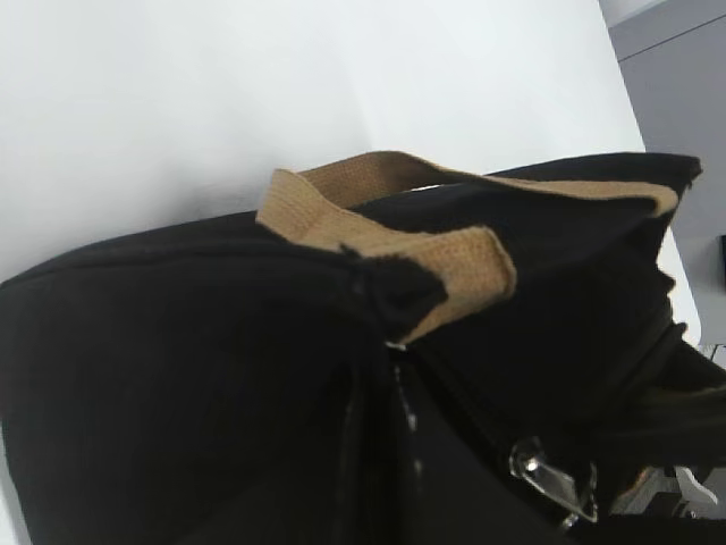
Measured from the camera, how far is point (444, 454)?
0.270ft

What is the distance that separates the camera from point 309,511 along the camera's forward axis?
2.65 inches

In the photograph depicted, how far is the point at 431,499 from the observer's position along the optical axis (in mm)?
72

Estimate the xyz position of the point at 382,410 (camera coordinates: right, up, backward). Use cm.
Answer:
(0.3, -2.7, -9.7)

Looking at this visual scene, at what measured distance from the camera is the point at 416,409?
0.095m

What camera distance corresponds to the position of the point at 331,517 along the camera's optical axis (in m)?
0.066

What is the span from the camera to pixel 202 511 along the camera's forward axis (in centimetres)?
14.7

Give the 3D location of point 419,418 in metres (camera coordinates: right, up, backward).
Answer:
(0.009, -0.027, -0.093)

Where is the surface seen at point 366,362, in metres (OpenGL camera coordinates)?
(0.001, -0.020, -0.102)

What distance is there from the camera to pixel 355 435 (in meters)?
0.089

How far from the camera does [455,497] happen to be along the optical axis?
0.235 ft

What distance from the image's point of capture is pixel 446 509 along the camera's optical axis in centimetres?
6.9
